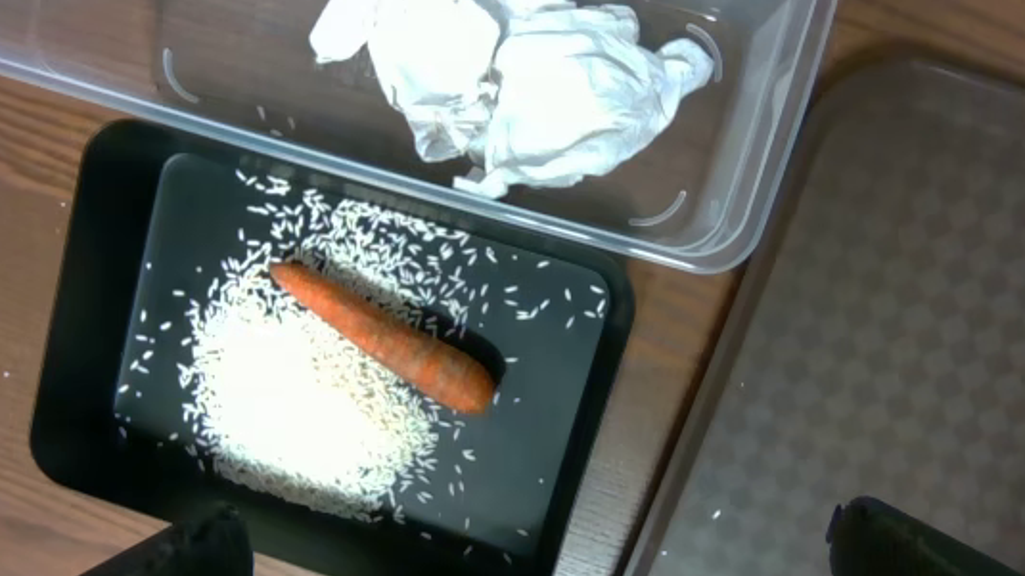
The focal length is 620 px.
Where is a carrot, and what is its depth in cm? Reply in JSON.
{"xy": [430, 364], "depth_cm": 30.1}
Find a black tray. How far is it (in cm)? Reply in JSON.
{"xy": [161, 198], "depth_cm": 33.3}
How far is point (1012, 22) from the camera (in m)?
0.289
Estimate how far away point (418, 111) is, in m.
0.293
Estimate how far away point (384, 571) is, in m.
0.316
